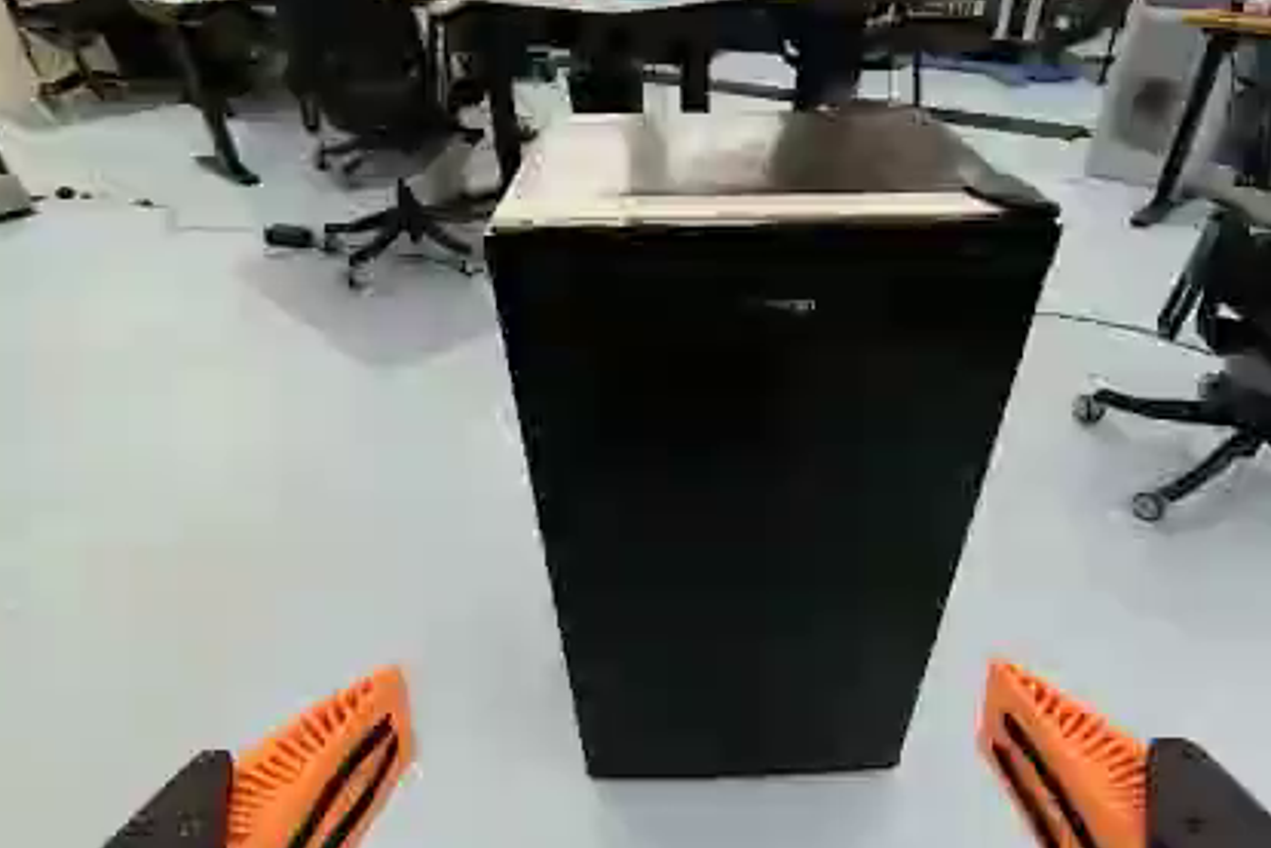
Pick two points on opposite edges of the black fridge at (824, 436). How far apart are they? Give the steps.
True span ~ 46.4 cm
Endpoints: (519, 436), (996, 436)
Apparent span = 996 - 519 = 477 px
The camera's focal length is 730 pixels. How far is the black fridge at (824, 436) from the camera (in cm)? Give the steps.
Distance = focal length * true span / apparent span = 730 * 46.4 / 477 = 71.0 cm
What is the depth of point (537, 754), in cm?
112.3
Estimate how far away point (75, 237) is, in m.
3.113
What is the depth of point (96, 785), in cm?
109.1
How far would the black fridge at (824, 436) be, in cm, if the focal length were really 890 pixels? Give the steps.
Distance = focal length * true span / apparent span = 890 * 46.4 / 477 = 86.6 cm
